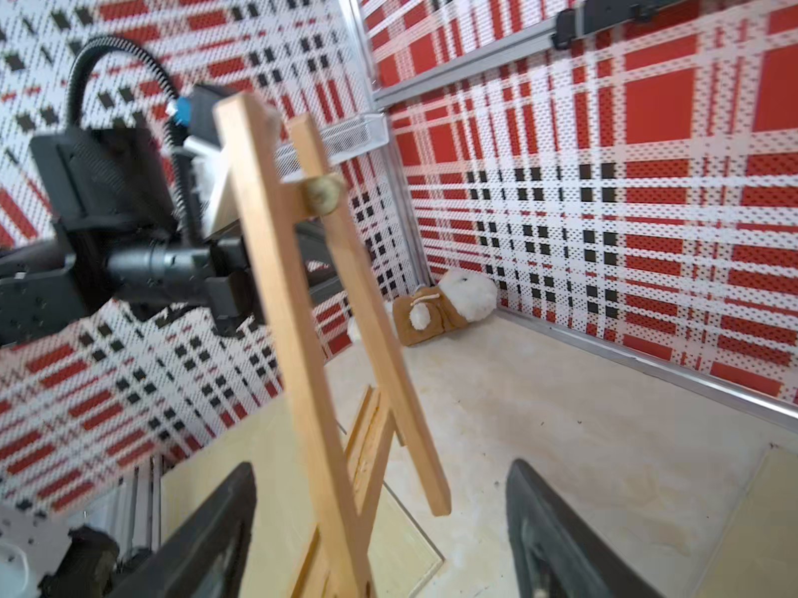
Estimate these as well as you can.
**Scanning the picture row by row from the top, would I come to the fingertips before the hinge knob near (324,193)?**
No.

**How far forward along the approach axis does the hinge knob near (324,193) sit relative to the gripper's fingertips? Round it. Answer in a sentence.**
In the gripper's forward direction, the gap from the tips to the hinge knob near (324,193) measures 5 inches.

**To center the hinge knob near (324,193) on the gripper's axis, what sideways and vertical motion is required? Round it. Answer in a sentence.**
Pointing the fingers straight at the hinge knob near (324,193) calls for a shift of 1 inch to the left and 2 inches up.

